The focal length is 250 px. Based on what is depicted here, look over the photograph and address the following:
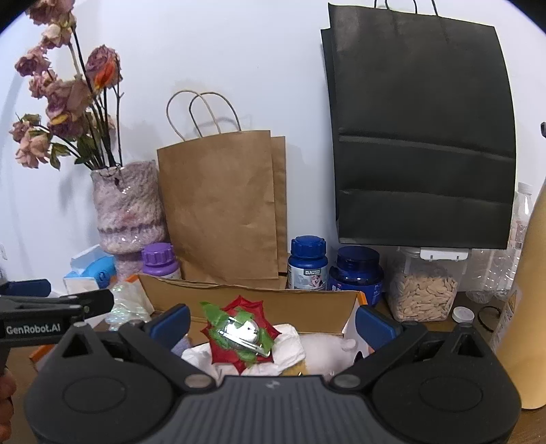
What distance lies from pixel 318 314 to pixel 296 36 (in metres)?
0.432

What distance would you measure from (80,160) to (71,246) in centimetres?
39.9

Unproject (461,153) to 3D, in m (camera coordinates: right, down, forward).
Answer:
(0.228, -0.113, 0.230)

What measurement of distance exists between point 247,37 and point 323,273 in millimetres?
422

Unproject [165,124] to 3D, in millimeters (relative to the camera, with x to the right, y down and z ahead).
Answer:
(-204, -230, 407)

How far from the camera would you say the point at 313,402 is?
4.8 cm

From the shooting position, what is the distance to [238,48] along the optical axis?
33.5 cm

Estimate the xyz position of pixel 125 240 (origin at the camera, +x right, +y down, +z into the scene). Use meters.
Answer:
(-0.242, -0.010, 0.364)

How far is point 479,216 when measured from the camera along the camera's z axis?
242 mm

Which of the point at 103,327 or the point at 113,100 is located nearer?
the point at 103,327

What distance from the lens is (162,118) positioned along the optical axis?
0.404m

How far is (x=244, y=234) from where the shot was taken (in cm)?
36.0

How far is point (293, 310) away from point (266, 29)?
450 mm

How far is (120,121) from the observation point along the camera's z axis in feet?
1.367

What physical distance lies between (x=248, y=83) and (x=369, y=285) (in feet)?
1.222

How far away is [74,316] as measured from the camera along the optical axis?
11.5 centimetres

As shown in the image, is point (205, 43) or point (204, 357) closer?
point (204, 357)

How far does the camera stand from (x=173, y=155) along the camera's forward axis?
1.197ft

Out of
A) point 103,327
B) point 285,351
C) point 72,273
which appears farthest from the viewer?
point 72,273

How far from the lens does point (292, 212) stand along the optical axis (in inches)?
16.48

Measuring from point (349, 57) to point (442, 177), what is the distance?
0.181m

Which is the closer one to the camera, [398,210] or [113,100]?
[398,210]

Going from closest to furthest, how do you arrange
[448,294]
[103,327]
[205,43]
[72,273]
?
1. [103,327]
2. [448,294]
3. [205,43]
4. [72,273]
